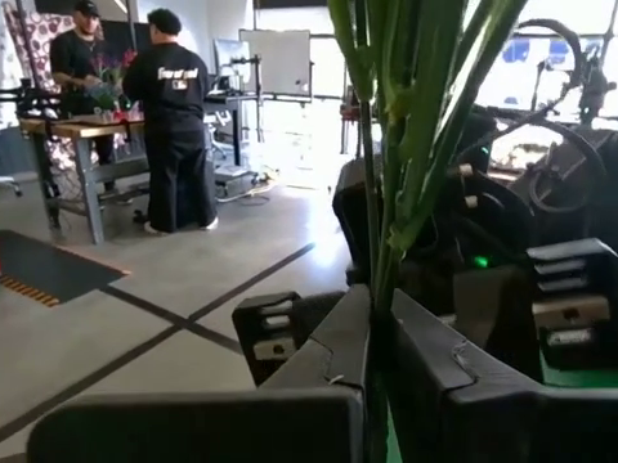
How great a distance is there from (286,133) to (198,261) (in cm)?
232.9

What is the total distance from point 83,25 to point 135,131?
0.84 metres

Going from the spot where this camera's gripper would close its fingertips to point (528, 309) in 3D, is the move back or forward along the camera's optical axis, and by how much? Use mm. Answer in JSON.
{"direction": "forward", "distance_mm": 67}

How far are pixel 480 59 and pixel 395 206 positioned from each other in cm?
3.2

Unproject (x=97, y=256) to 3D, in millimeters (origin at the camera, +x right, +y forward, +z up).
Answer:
(-1401, 2858, -168)

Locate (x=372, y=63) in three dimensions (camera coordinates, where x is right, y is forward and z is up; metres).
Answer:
(0.012, 0.080, 0.033)

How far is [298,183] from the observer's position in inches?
183.96

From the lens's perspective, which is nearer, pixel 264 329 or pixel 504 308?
pixel 504 308

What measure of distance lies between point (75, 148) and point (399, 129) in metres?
3.18

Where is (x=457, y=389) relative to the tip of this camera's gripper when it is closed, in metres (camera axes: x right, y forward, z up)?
(0.003, -0.052, -0.002)

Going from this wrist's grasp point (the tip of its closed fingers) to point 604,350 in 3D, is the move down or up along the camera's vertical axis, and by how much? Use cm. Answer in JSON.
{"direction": "down", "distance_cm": 3.3}

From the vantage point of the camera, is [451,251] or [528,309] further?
[451,251]

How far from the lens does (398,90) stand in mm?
77

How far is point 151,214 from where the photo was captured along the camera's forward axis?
3.26 m

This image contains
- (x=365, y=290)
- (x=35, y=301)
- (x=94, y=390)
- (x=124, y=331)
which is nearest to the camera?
(x=365, y=290)

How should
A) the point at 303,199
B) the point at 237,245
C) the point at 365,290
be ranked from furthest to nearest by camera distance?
the point at 303,199
the point at 237,245
the point at 365,290

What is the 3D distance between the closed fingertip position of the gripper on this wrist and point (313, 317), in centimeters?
9.5

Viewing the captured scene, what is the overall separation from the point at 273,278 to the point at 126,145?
1660mm

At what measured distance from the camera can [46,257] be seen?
2.82 meters

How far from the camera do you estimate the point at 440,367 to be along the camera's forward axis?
0.06 metres

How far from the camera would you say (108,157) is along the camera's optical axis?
322.0cm

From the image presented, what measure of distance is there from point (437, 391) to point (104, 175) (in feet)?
11.00

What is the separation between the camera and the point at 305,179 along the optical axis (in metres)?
4.68

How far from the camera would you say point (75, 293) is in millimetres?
2399

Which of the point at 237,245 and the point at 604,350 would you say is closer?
the point at 604,350

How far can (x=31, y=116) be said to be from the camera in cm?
305.9

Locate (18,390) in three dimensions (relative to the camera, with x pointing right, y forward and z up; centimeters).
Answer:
(-115.6, 172.7, -63.6)
